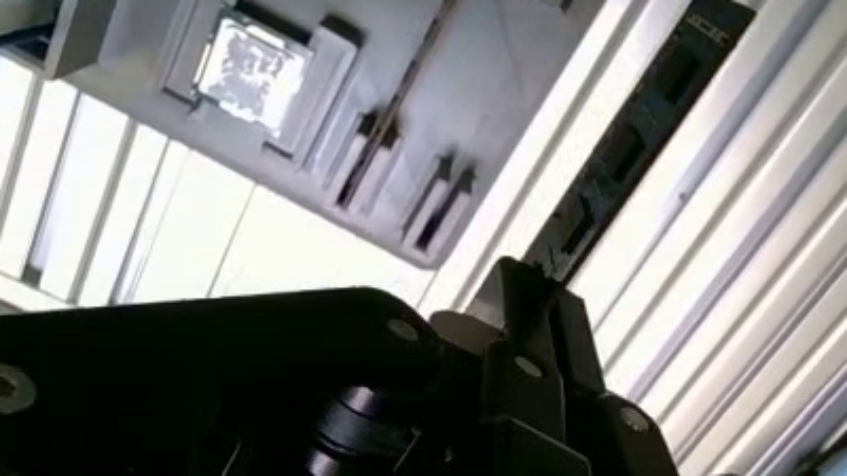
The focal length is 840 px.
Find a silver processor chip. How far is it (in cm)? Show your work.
Position in the image: (253, 68)
Edges: (205, 51), (297, 93)
Size in pixels = √((297 − 205)² + (93 − 51)²) = 101 px
Real size ≈ 3.7 cm
Distance from the camera = focal length × real size ÷ size in pixels = 840 × 3.7 ÷ 101 = 30.8 cm
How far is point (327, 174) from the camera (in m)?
0.342
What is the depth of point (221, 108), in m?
0.327
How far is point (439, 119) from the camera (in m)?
0.335
